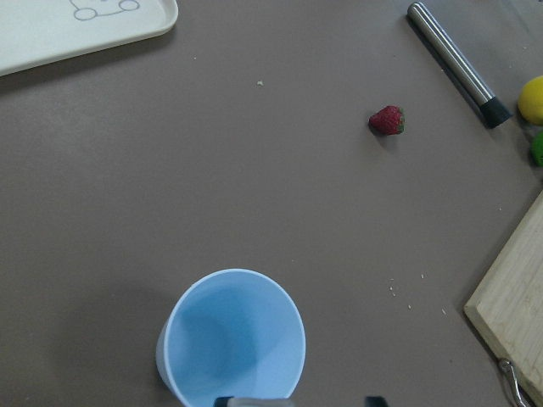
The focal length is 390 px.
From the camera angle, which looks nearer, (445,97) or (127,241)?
(127,241)

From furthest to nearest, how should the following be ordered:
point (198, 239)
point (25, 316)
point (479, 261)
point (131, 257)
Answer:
point (479, 261)
point (198, 239)
point (131, 257)
point (25, 316)

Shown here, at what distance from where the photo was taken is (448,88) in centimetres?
53.6

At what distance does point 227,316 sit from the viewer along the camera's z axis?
26.8 centimetres

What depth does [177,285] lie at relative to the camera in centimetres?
28.2

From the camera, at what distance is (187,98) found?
0.345 m

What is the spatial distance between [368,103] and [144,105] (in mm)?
252

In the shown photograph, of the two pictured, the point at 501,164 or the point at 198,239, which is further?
the point at 501,164

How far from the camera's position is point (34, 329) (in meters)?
0.236

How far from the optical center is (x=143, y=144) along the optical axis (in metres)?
0.311

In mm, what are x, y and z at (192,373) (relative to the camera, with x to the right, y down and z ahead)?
(-52, 109, 256)

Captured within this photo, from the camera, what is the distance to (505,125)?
0.566m

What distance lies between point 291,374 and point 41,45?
300 mm

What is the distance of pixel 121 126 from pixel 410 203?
292mm

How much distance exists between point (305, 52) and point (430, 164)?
19.2cm

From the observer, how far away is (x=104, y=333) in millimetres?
251

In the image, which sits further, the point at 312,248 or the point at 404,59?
the point at 404,59

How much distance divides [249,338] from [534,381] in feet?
0.985

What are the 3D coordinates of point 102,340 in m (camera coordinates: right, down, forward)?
(-0.107, 0.085, 0.249)

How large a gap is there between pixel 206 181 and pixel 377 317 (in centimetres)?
18.9

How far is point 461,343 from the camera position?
1.236 ft

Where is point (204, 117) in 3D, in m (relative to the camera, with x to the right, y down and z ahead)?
(-0.059, -0.078, 0.346)

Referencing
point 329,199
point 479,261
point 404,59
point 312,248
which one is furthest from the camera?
point 404,59
